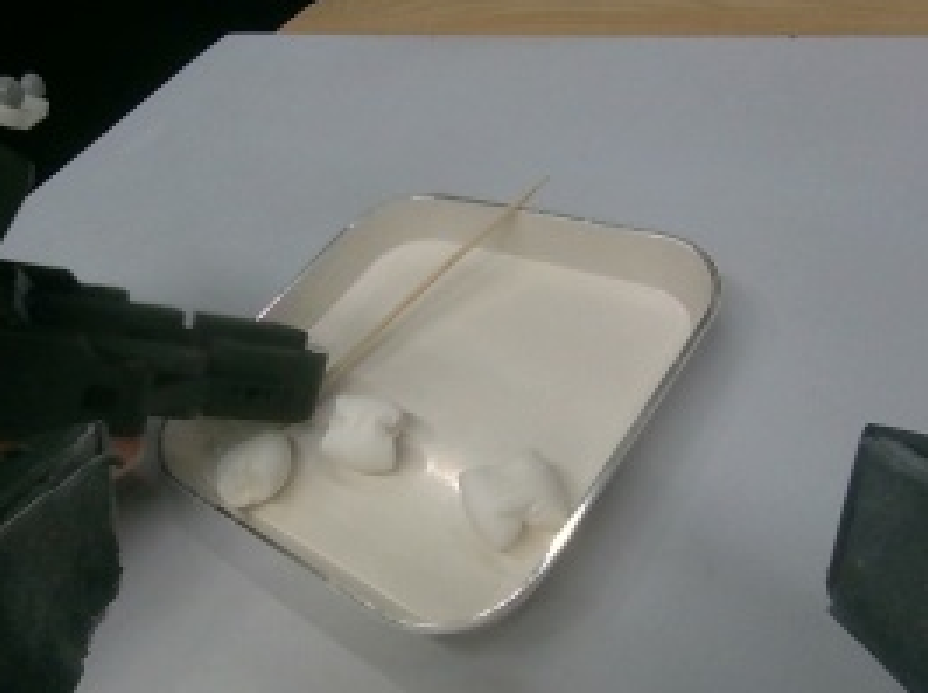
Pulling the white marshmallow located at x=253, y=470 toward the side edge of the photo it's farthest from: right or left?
Right.
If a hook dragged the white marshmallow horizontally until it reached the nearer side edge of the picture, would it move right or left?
Left.
